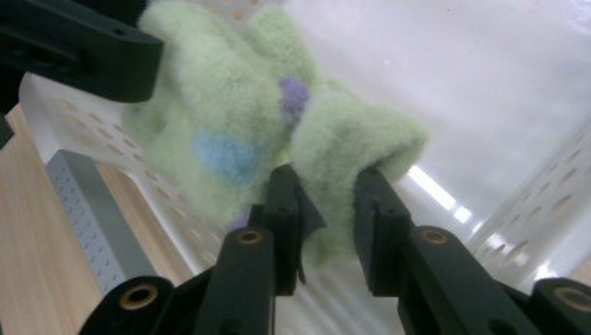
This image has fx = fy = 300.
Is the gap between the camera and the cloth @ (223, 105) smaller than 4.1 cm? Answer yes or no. No
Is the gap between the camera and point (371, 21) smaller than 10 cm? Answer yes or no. No
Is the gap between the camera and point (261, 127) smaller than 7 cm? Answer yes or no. No
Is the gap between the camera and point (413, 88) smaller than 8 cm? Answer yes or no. No
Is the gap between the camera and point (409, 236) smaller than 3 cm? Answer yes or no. No
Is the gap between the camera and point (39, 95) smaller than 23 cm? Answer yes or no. Yes
